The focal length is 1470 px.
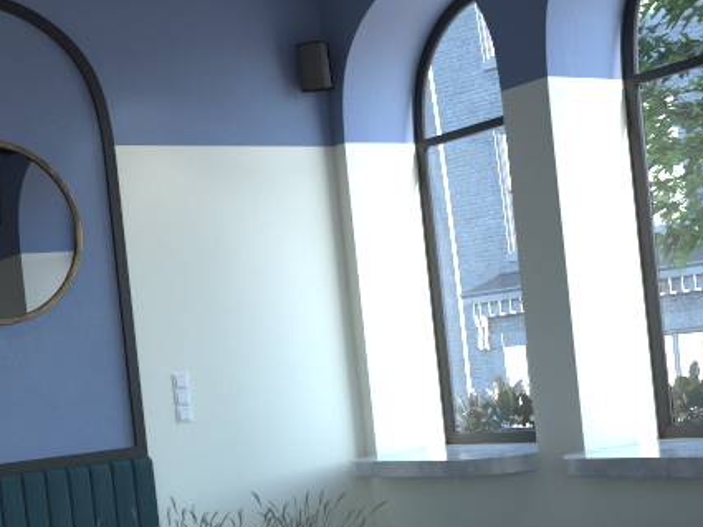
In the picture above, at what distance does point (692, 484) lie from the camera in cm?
597

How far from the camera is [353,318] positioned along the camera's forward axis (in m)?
7.93

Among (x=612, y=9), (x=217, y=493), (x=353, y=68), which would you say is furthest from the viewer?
(x=353, y=68)

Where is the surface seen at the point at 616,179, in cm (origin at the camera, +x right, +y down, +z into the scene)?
(122, -39, 678)

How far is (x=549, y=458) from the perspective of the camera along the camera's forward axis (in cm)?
668

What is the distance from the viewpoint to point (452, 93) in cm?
795

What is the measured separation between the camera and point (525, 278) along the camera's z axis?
22.2 ft

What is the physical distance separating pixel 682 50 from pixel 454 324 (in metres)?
2.11

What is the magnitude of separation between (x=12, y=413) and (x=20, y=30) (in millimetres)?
1809

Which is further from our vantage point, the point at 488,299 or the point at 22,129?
the point at 488,299

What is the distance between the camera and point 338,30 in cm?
793

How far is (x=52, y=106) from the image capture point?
23.4 ft

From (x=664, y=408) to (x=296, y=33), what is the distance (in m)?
2.85

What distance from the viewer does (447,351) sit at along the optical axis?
807 centimetres

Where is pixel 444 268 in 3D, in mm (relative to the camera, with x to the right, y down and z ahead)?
(510, 30, 8070)

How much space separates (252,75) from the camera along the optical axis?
7777 millimetres

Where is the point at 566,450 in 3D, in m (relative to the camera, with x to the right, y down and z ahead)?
(0.98, 0.85, 6.59)

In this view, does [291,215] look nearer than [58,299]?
No

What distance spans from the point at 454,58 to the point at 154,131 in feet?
5.47

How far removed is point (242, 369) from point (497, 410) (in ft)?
4.50

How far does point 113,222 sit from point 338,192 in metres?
1.36

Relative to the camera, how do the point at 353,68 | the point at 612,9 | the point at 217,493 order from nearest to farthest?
the point at 612,9 < the point at 217,493 < the point at 353,68

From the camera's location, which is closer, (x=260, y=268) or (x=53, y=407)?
(x=53, y=407)
